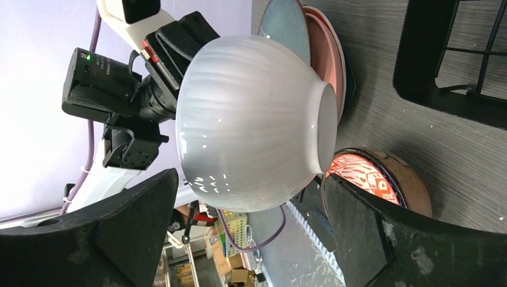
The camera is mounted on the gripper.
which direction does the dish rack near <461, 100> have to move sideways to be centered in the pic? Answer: left
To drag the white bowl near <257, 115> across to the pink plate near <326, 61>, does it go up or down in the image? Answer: up
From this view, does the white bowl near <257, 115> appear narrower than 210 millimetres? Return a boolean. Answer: true
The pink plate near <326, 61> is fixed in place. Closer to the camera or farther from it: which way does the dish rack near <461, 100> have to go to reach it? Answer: farther
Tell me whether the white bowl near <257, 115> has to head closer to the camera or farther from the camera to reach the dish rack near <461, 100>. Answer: farther
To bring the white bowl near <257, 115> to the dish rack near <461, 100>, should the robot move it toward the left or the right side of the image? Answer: right
